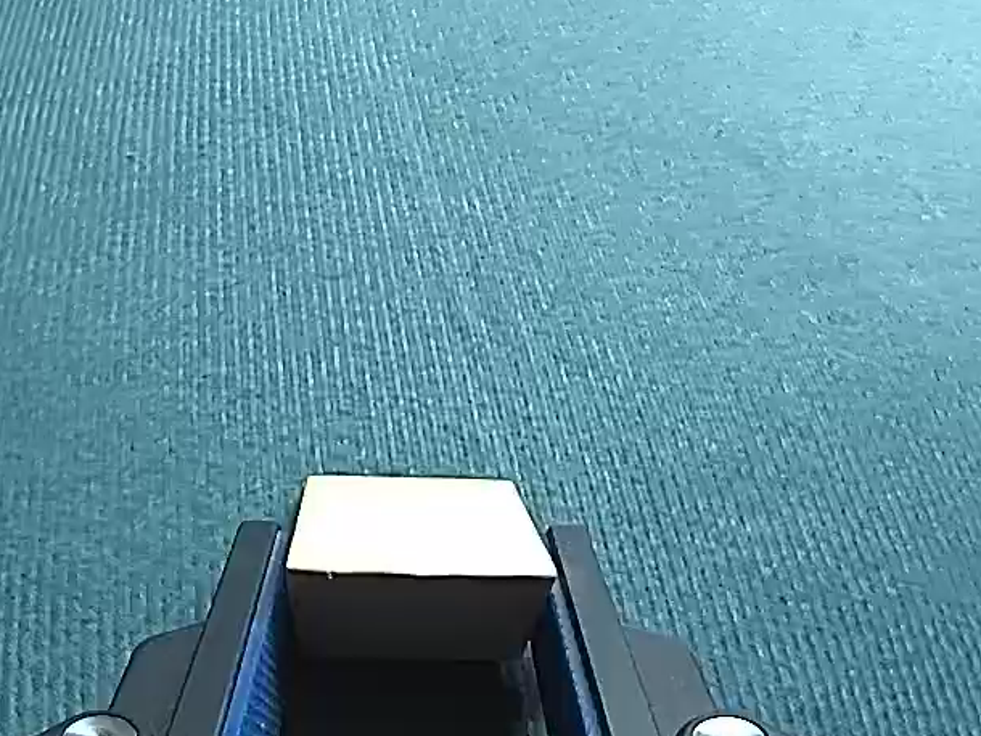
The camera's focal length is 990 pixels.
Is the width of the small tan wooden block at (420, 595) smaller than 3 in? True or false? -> true
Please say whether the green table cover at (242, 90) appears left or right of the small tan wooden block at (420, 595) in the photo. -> left
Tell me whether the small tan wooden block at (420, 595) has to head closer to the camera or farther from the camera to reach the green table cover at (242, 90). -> farther
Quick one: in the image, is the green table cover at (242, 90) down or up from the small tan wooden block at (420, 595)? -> up
